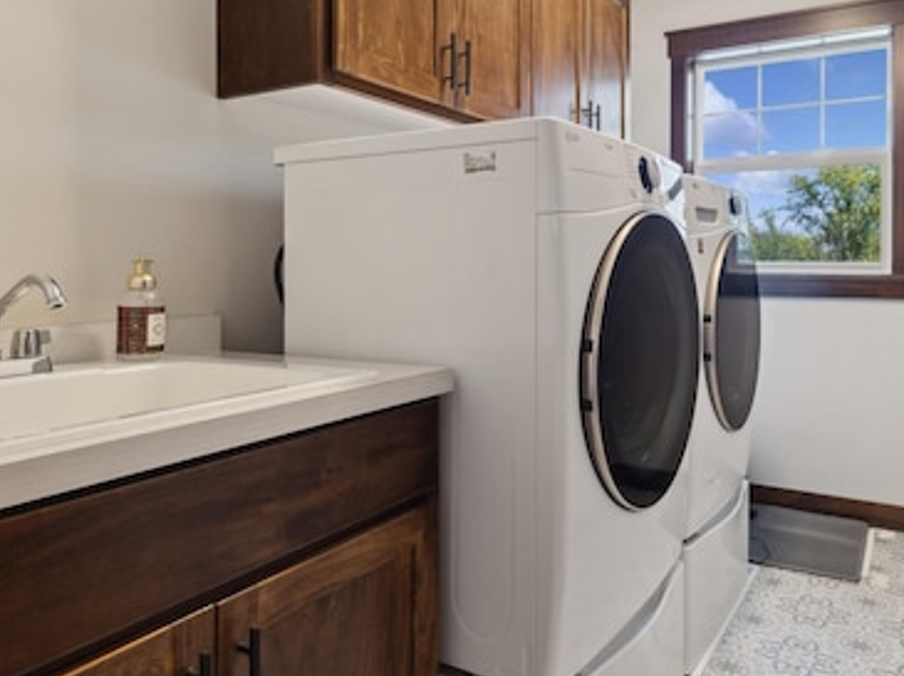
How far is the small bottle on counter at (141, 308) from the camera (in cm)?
135.5
